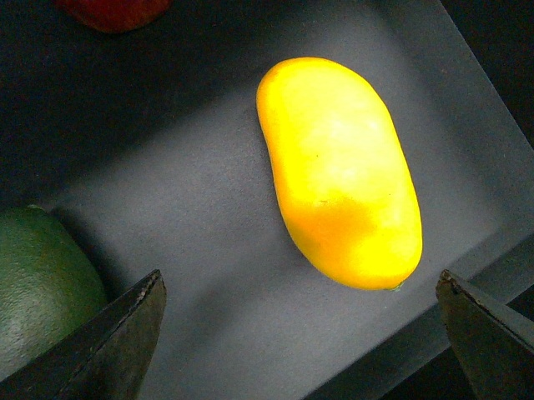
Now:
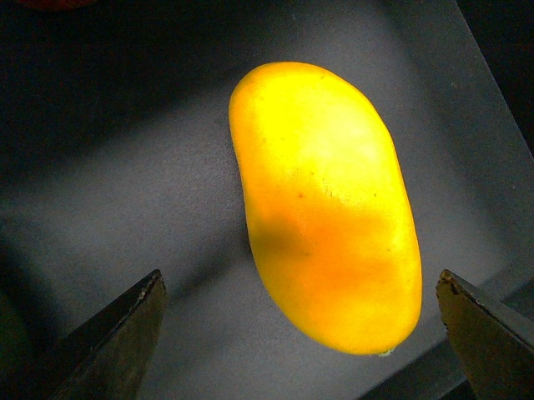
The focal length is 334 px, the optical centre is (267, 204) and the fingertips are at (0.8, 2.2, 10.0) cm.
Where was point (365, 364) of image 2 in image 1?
[379, 313]
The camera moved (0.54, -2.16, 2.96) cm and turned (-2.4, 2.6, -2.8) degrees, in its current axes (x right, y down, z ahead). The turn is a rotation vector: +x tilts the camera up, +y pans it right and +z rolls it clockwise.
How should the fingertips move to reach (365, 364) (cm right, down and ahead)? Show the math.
Same point in image 1: (379, 313)
Lens distortion: small
Without the rotation = (379, 313) rotated by (2.4, -2.6, 2.8) degrees = (356, 301)
Shift in y = 301 - 364 = -63 px
Pixels from centre = 301 - 204 = 97 px
Depth = (focal length * move down - pixels from centre * move ahead) / shift = (334 * (-2.16) - 97 * 2.96) / (-63) = (-721.44 - 287.12) / (-63) = -1008.56 / (-63) = 16.0 cm
Right of the camera = (x - centre x) * depth / focal length = (365 - 267) * 16.0 / 334 = 4.7 cm
Down from the camera = (y - centre y) * depth / focal length = (364 - 204) * 16.0 / 334 = 7.7 cm
Offset = (right, down, depth) - fingertips = (4.7, 7.7, 16.0) - (0.8, 2.2, 10.0) = (3.9, 5.5, 6.0) cm
Between the fingers? no
